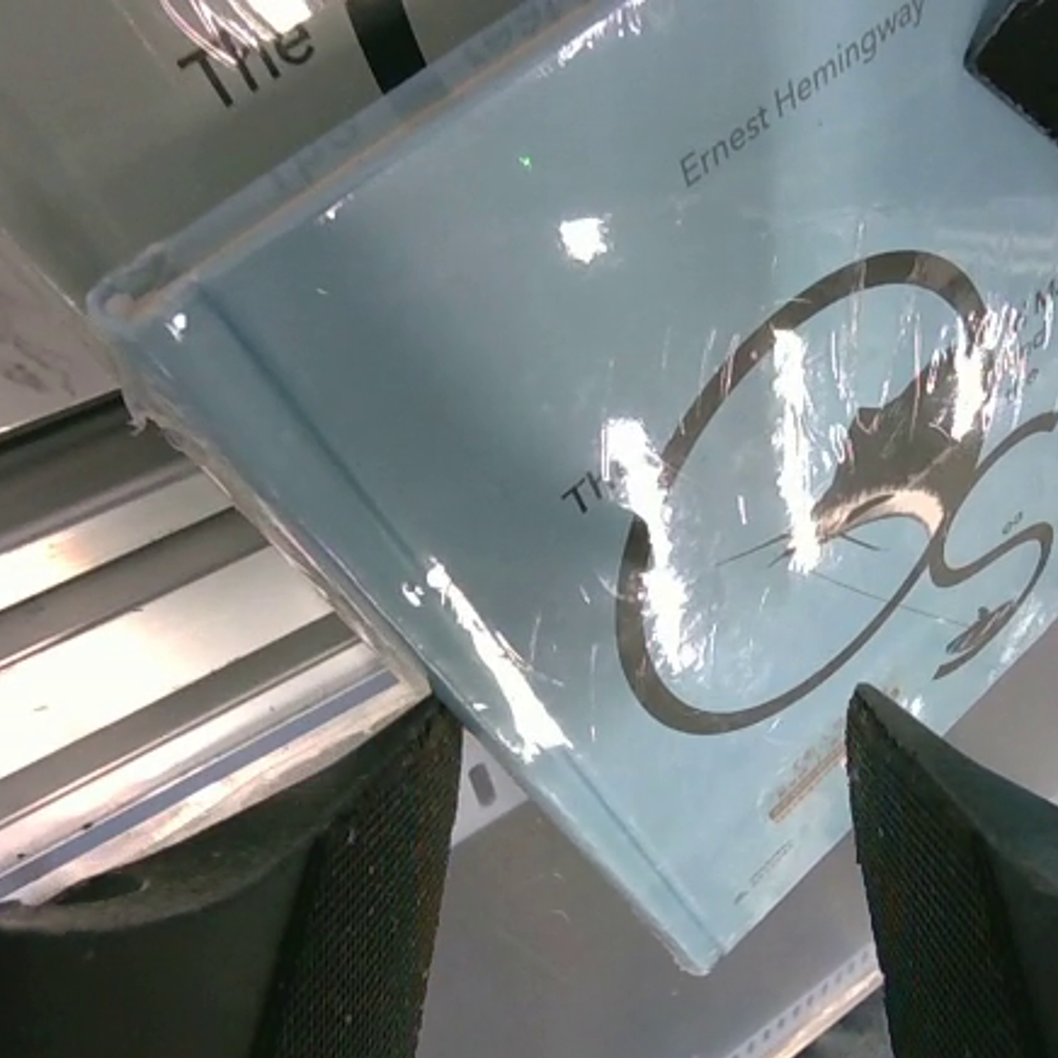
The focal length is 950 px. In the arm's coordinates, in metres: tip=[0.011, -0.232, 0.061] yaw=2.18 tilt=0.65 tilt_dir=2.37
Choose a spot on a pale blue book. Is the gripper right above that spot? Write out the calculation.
Pale blue book: at (651, 365)
Where the gripper would land: (638, 690)
Gap right in the picture: about 0.007 m
Gap up in the picture: about 0.054 m
Picture right, in the arm's axes = (cos(yaw), sin(yaw)) = (cos(2.18), sin(2.18)) = (-0.572, 0.820)
Picture up, in the arm's axes = (-sin(yaw), cos(yaw)) = (-0.820, -0.572)
Move = gap right * picture right + gap up * picture up = 0.007 * (-0.572, 0.820) + 0.054 * (-0.820, -0.572) = (-0.048, -0.025) m
Target = tip + move = (0.011, -0.232) + (-0.048, -0.025) = (-0.037, -0.257) m
Length of the move = sqrt((-0.048)^2 + (-0.025)^2) = 0.054 m
Lined up (within 0.02 m)? 0.054 >= 0.02, so no
